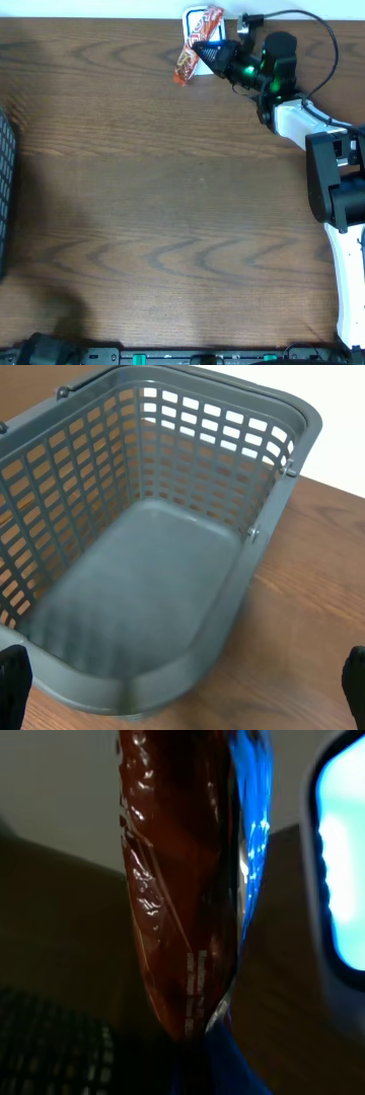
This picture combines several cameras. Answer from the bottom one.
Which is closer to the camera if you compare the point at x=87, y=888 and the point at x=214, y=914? The point at x=214, y=914.
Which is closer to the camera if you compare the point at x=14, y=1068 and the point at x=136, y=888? The point at x=136, y=888.
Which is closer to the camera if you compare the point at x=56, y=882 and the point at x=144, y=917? The point at x=144, y=917.
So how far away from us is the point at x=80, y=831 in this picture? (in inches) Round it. About 24 in.
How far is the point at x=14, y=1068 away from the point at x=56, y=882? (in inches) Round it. About 20 in.
